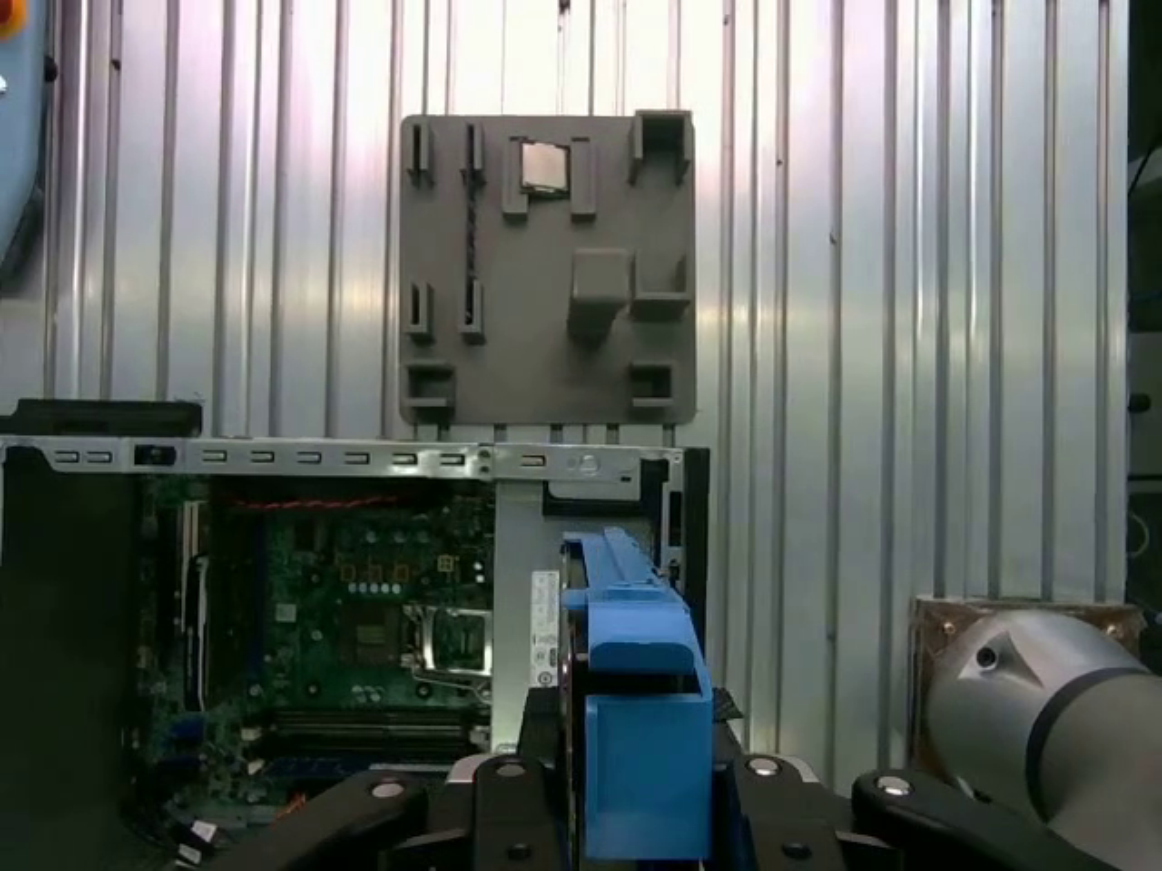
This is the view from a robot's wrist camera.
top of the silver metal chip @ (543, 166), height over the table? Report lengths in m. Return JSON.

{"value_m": 0.021}

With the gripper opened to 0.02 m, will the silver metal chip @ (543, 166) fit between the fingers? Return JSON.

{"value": false}

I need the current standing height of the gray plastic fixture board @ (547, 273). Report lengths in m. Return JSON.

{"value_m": 0.148}

